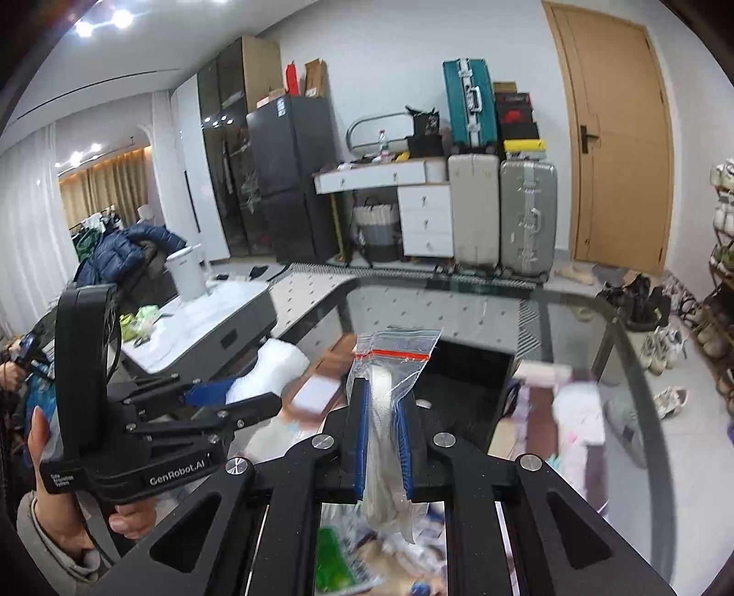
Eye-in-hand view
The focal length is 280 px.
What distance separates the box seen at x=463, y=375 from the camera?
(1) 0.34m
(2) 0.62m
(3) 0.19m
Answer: 1
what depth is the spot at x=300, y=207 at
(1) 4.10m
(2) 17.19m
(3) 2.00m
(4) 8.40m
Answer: 3
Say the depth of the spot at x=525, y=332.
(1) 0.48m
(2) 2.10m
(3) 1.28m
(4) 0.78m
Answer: 1
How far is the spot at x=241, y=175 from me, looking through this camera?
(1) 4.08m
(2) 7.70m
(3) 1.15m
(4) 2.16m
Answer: 4
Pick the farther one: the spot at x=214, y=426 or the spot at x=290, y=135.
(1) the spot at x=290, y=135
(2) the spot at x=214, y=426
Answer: 1
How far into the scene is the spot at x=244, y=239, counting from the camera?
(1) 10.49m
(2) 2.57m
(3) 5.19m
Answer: 2
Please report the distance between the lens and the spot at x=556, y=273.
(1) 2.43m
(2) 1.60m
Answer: 2
